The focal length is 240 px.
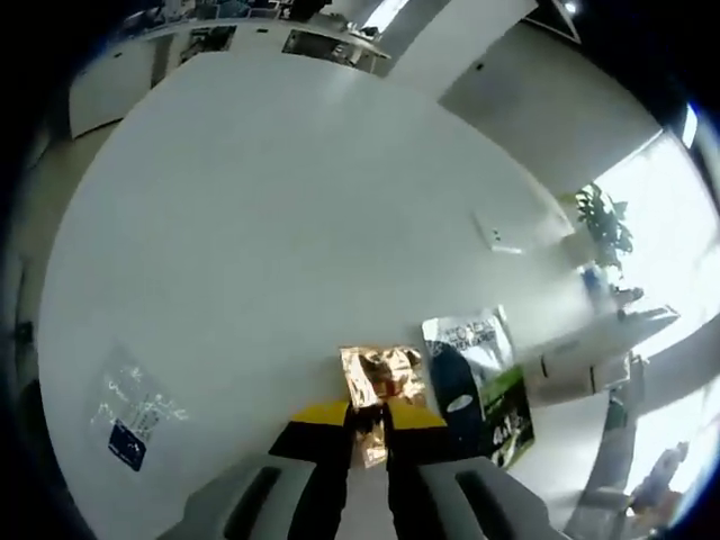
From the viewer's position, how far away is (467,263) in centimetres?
22.6

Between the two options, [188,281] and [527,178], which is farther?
[527,178]

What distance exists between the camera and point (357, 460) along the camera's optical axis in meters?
0.102

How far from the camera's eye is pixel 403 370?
0.451ft

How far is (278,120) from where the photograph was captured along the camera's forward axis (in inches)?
7.33

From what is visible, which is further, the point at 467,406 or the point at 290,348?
the point at 467,406

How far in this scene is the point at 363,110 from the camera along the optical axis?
0.281m

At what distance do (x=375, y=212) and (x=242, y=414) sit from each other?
0.173m

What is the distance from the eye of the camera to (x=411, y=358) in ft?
0.480

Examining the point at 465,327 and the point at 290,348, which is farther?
the point at 465,327

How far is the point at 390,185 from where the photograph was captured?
219 millimetres

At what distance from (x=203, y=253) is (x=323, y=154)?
0.144 meters

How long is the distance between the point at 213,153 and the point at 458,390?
10.56 inches

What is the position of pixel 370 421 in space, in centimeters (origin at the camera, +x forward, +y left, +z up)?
(10.7, 0.0, -6.3)

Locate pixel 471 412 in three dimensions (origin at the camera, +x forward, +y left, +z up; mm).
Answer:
(153, -77, -89)

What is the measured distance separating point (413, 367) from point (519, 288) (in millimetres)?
220

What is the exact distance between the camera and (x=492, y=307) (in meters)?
0.218
